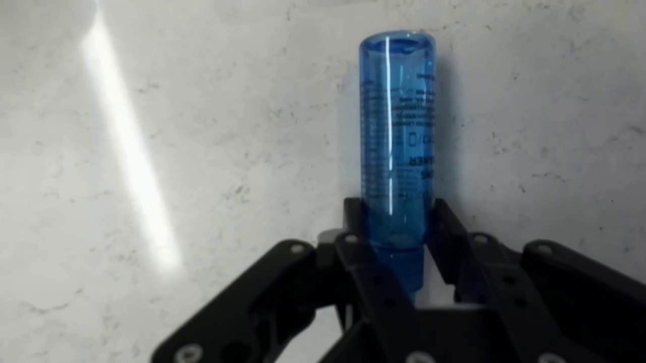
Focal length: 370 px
foreground pick, pixel 553,216 vs the blue bottle near 397,136 - the blue bottle near 397,136
3D distance between pixel 470,329 and pixel 146,294 - 148 mm
pixel 491,156 depth - 179 mm
the blue bottle near 397,136 distance from pixel 553,216 - 99 mm
range to pixel 470,329 - 88 mm
3D dist pixel 308,42 to pixel 491,156 - 103 mm
pixel 581,29 observed depth - 176 mm
pixel 146,294 depth from viewpoint - 175 mm
